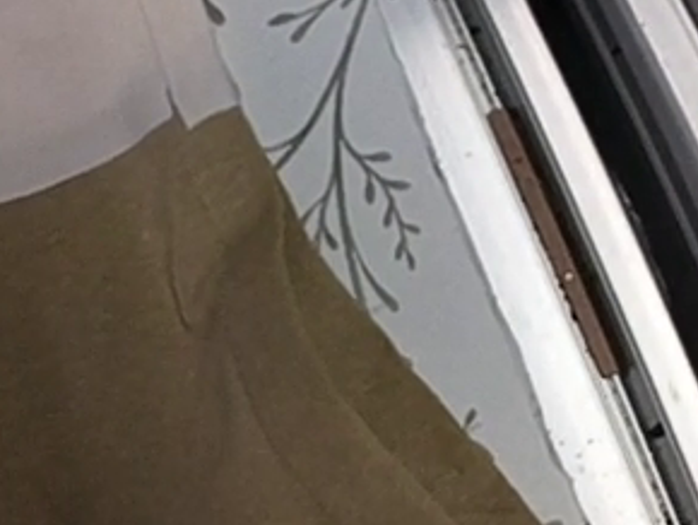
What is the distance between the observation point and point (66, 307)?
13.0cm

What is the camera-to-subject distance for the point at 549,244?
142 mm

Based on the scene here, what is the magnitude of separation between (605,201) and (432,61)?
4.1cm

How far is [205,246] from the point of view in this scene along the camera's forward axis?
0.13 metres

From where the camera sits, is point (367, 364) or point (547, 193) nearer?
point (367, 364)

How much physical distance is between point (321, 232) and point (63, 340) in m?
0.05

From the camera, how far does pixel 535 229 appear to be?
141 millimetres

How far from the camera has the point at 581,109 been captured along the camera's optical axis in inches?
5.96

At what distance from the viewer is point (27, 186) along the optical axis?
140 millimetres

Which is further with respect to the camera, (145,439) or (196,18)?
(196,18)

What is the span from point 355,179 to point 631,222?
0.05m

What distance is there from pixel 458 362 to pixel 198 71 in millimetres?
69

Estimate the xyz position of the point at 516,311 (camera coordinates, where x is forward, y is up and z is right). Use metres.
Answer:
(0.135, -0.008, 0.028)

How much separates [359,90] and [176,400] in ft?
0.20

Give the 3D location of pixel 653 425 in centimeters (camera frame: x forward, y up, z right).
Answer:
(13.8, -3.0, 5.4)

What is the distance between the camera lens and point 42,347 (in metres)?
0.13

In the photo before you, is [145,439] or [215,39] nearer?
[145,439]

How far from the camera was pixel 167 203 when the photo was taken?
133 millimetres

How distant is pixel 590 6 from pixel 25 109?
11.2cm

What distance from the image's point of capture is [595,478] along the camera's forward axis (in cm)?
12.8

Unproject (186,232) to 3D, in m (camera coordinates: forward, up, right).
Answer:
(0.131, 0.005, -0.026)
